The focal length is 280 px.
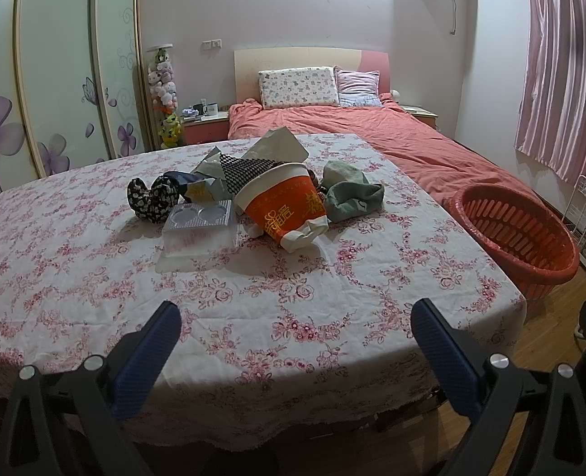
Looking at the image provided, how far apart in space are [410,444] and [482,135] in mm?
3151

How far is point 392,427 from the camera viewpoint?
74.0 cm

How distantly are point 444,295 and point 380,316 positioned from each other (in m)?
0.080

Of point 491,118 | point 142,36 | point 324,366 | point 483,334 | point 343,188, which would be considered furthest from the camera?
point 491,118

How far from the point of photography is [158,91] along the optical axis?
6.517ft

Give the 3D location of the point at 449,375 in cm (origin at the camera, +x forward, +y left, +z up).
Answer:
(7.4, -5.2, -4.7)

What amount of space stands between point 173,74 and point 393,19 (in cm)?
225.9

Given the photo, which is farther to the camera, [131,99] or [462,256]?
[131,99]

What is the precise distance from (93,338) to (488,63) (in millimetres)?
3591

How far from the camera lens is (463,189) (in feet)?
1.497

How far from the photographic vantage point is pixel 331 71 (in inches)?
85.20

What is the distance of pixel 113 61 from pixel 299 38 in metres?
1.644

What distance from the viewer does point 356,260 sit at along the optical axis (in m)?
0.312

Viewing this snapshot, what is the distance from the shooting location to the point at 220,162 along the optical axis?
0.401 meters

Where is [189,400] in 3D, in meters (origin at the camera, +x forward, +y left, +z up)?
(0.192, 0.087, -0.137)

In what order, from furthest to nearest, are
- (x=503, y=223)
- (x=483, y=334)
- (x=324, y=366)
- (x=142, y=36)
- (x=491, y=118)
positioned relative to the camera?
1. (x=491, y=118)
2. (x=142, y=36)
3. (x=503, y=223)
4. (x=483, y=334)
5. (x=324, y=366)

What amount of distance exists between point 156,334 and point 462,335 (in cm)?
11.1

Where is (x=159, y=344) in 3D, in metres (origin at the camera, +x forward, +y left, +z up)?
(0.092, 0.051, -0.041)

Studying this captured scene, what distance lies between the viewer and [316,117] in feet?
6.395

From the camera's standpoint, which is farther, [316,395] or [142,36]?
[142,36]

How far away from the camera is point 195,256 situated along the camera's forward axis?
0.315m

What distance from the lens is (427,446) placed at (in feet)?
2.157

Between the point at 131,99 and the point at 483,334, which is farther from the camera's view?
the point at 131,99
